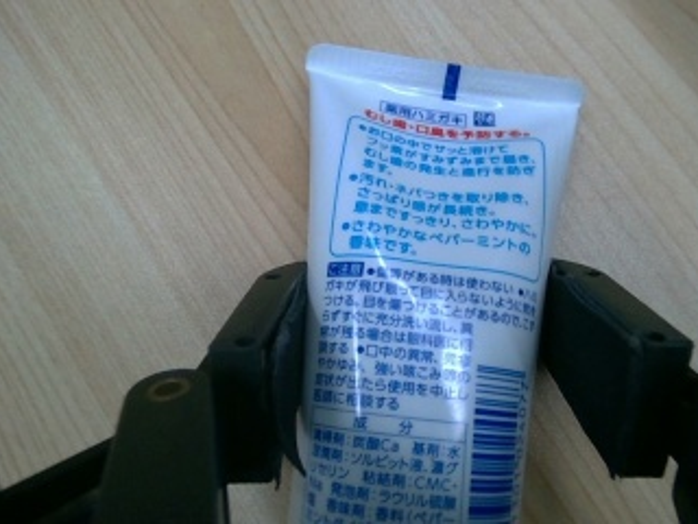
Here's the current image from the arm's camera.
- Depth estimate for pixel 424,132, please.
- ~8.3 centimeters
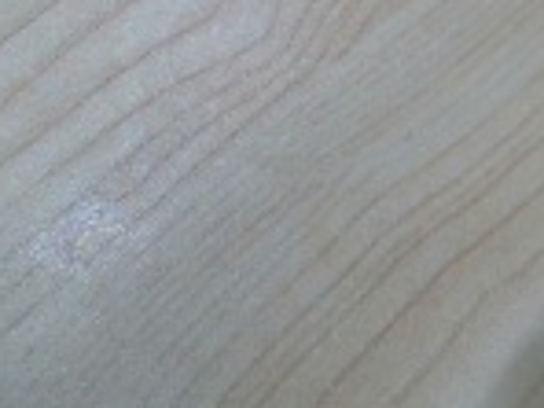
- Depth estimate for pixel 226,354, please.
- ~10.0 centimeters
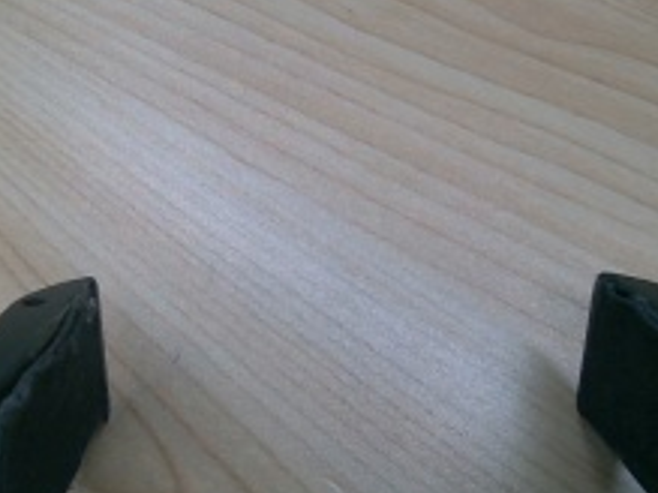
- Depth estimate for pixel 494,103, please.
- ~13.9 centimeters
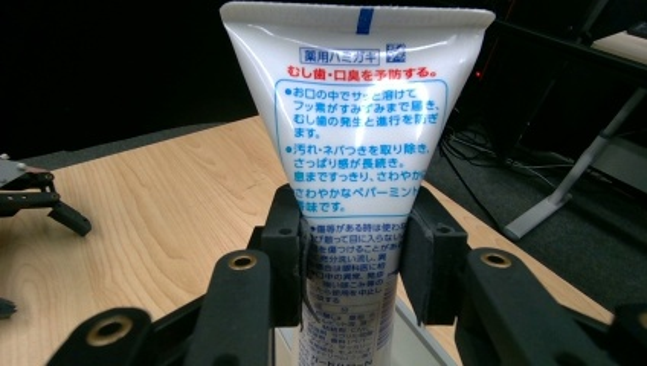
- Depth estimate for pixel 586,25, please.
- ~133.2 centimeters
